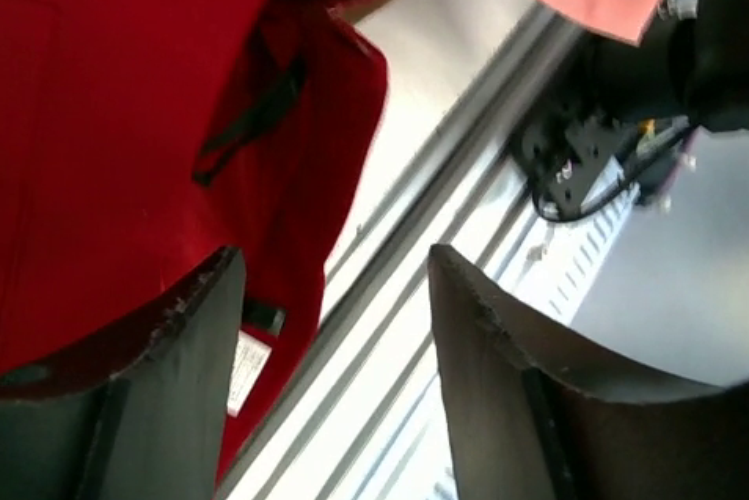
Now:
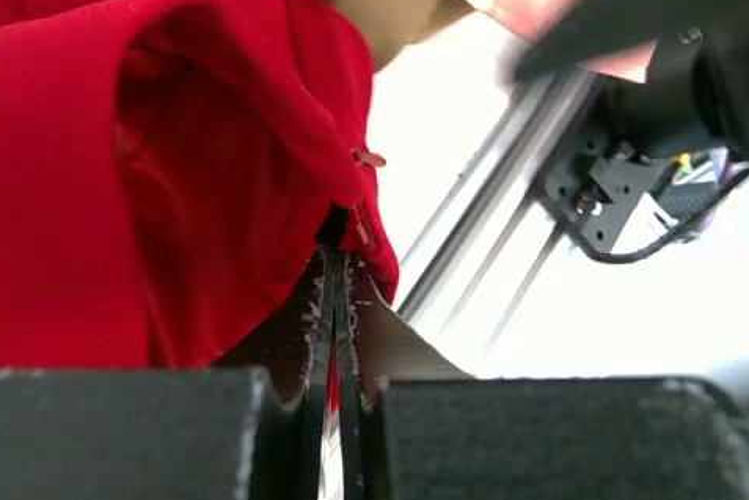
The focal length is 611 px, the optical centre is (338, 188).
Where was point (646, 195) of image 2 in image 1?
[612, 159]
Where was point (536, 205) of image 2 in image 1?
[508, 164]
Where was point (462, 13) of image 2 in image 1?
out of view
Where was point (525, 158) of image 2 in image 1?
[502, 114]
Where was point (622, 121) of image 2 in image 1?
[597, 86]
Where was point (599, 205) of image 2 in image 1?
[569, 164]
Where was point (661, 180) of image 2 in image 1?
[627, 146]
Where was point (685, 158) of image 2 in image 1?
[650, 124]
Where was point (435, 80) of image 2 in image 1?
[421, 31]
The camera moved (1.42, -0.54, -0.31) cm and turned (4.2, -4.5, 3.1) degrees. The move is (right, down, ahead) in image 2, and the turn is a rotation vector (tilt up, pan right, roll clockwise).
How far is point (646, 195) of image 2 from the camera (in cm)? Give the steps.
Same point in image 1: (612, 159)
Lens distortion: small
With the camera's turn undone = (612, 159) rotated by (-4.2, 4.5, -3.1) degrees = (670, 187)
Shift in x = 670 − 646 = 24 px
Pixels from centre = 670 − 338 = 332 px
Depth = (focal length × move right − pixels from centre × move ahead) / shift = (611 × 1.42 − 332 × (-0.31)) / 24 = (867.62 − (-102.92)) / 24 = 970.54 / 24 = 40.4 cm
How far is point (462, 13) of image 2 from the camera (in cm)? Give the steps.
Same point in image 1: out of view, so can't triangulate
Estimated depth ≈ 25.3 cm
